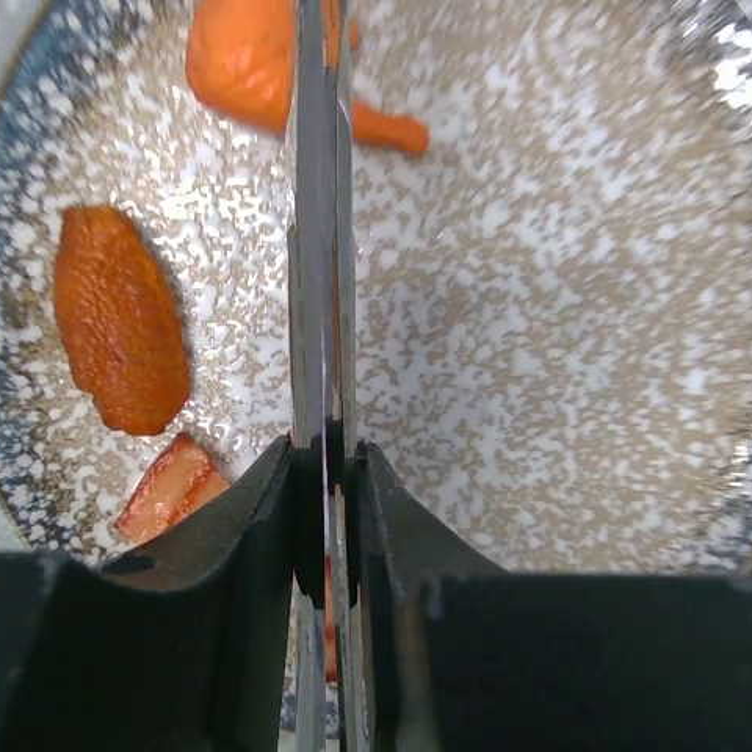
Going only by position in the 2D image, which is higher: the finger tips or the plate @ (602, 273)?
In the 2D image, the plate @ (602, 273) appears higher than the finger tips.
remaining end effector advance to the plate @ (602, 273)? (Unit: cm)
Close to 7.6 centimetres.
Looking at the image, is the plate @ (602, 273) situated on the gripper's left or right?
That's right.
